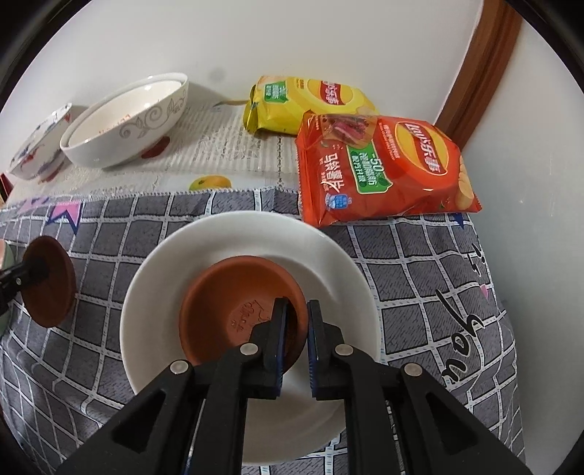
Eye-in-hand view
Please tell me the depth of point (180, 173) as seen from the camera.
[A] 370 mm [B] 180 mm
[B] 180 mm
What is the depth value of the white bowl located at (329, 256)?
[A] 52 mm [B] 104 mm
[B] 104 mm
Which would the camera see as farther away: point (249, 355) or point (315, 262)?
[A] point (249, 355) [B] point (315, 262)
[B] point (315, 262)
